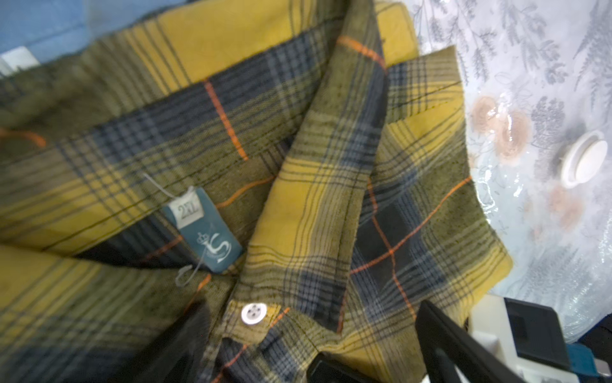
I want to know how far the shirt located at (283, 105) is from the camera. Answer in centimetres. Number only.

9.2

What's the sideways correction so the jaws line up with the shirt located at (283, 105)? Answer in centimetres. Number only. Count right as positive.

-1.0

How much do I need to move up or down, in my own frame, to center the gripper on the shirt located at (283, 105)? Answer in centimetres. Number only. Count up as positive.

+7.7

